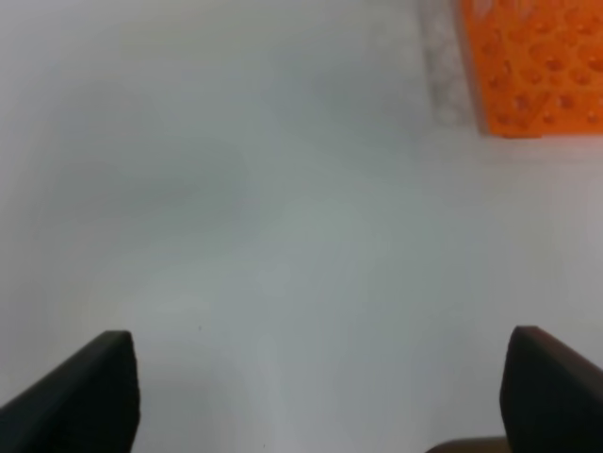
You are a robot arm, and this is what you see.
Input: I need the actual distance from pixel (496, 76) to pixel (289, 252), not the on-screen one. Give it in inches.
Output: Approximately 7.6 in
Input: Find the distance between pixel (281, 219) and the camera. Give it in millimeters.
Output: Approximately 398 mm
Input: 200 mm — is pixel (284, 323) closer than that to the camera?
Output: No
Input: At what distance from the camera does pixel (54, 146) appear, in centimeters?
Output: Approximately 41.2 cm
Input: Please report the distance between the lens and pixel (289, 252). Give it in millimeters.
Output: Approximately 388 mm
